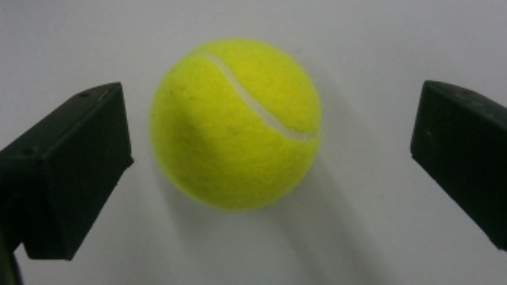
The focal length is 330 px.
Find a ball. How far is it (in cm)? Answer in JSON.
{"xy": [234, 122], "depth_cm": 10.8}
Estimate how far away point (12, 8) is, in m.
0.21
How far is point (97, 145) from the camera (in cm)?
8.1
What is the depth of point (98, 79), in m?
0.19
